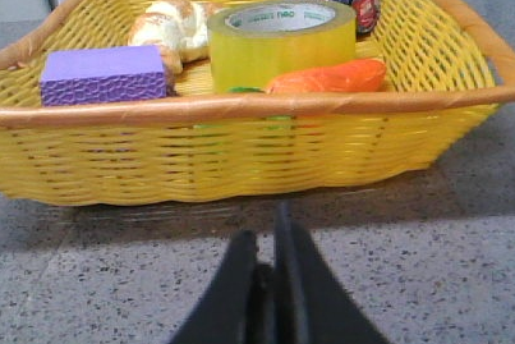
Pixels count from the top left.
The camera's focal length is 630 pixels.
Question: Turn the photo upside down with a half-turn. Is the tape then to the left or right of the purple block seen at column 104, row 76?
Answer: left

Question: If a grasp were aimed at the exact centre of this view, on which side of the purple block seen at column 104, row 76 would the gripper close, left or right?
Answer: right

